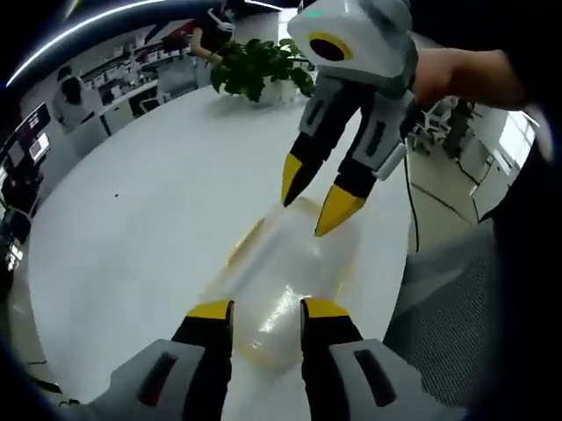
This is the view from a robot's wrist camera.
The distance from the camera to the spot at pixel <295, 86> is 549 mm.
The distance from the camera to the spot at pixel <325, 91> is 133 mm.
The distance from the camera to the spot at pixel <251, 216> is 303 mm.
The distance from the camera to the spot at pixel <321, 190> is 342 mm.
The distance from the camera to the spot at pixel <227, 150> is 425 mm.
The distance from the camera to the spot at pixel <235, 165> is 388 mm.
